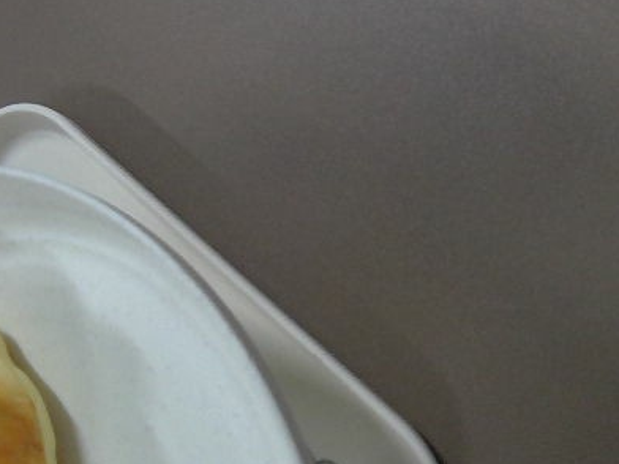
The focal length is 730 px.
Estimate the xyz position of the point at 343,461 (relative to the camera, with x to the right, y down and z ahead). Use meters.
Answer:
(0.011, 0.072, 0.231)

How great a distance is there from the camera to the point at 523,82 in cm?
21.1

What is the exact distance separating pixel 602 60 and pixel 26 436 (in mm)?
191

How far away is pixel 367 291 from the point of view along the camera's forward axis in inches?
9.04

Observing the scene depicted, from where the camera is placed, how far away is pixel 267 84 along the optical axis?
24.1 centimetres

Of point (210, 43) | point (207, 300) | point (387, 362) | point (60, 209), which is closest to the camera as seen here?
point (207, 300)

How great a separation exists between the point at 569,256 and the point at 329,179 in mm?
75

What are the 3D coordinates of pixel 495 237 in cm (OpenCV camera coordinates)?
(5.4, 0.2, 21.5)

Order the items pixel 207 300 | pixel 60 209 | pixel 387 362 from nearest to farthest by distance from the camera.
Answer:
pixel 207 300 < pixel 60 209 < pixel 387 362

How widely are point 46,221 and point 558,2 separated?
0.157 m

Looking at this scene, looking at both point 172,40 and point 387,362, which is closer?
point 387,362

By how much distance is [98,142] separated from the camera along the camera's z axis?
0.874 ft

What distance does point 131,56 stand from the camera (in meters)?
0.261

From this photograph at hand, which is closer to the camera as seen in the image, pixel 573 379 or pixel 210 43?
pixel 573 379

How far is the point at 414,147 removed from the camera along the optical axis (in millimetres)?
223

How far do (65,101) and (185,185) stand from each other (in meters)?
0.062

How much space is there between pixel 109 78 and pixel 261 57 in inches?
2.43

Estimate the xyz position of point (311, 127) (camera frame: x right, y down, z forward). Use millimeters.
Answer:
(1, -34, 235)

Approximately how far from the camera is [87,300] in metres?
0.204

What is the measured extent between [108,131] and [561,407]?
0.177 metres

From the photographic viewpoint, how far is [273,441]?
0.163 meters

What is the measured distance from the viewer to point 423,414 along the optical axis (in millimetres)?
224

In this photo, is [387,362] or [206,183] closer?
[387,362]
